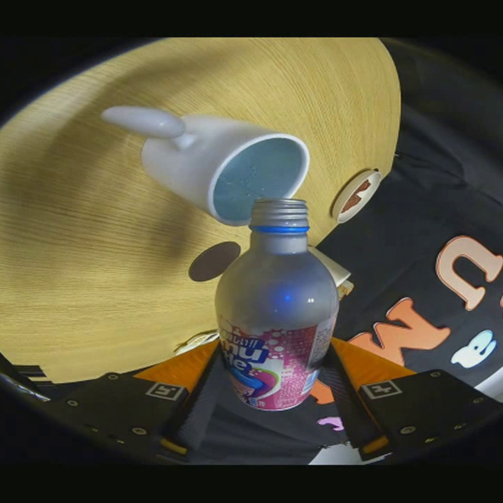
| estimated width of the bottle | 6 centimetres |
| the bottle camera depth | 10 centimetres |
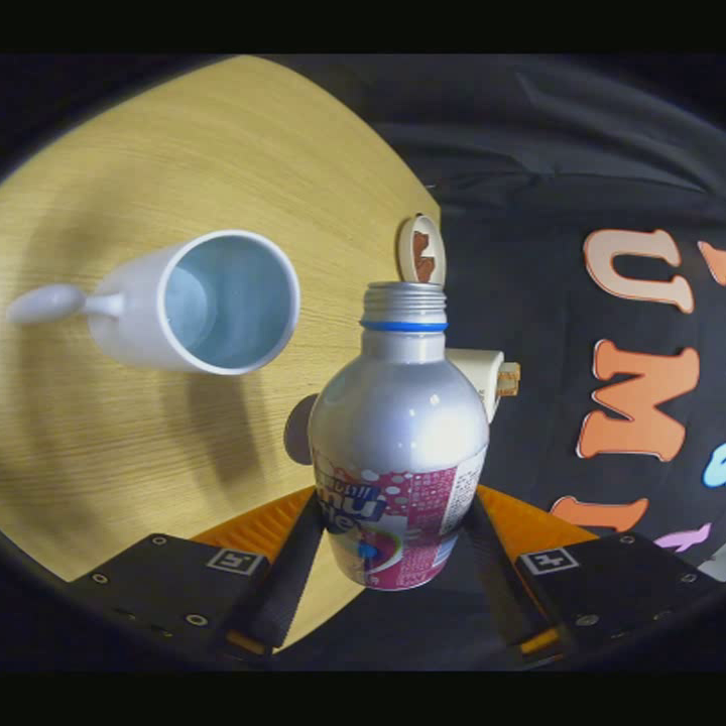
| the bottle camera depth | 10 centimetres |
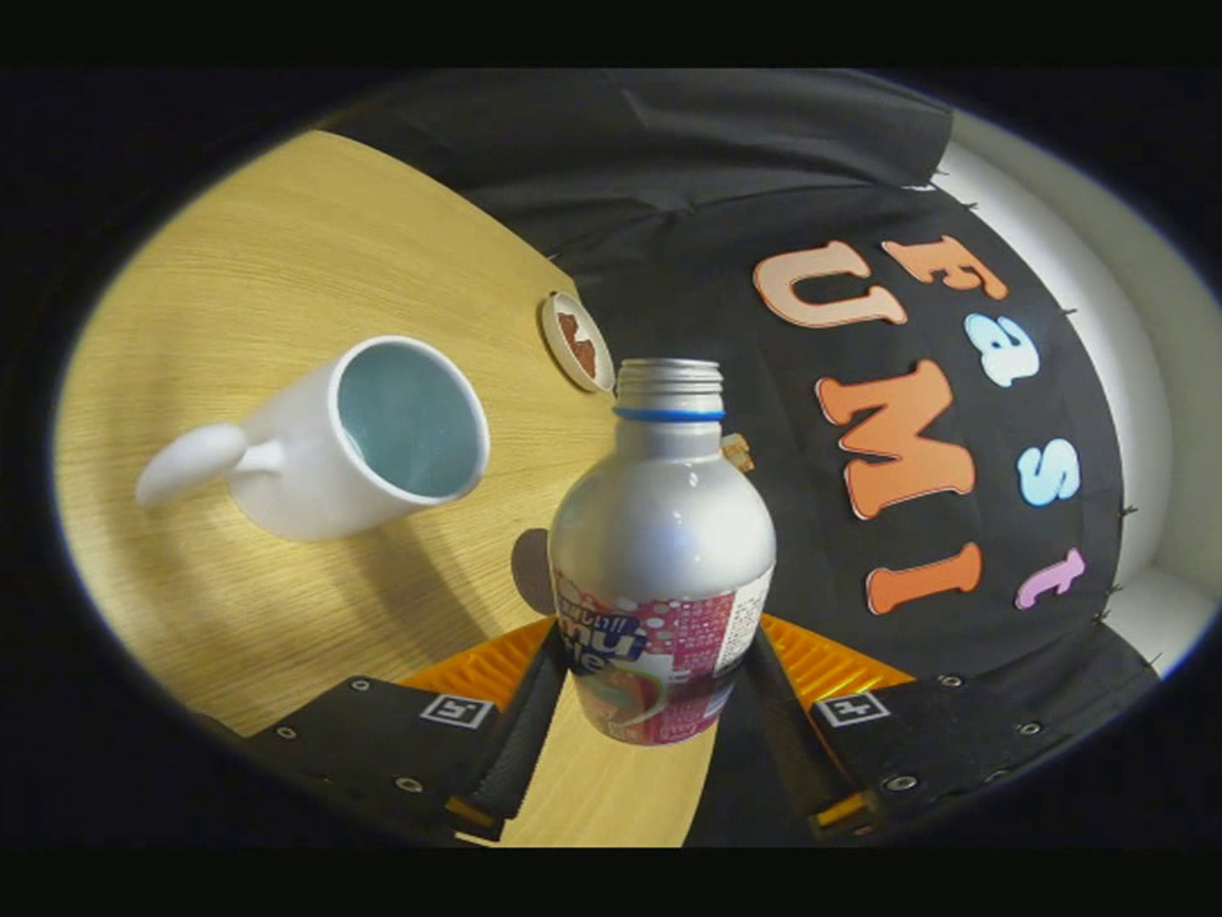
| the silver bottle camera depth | 10 centimetres |
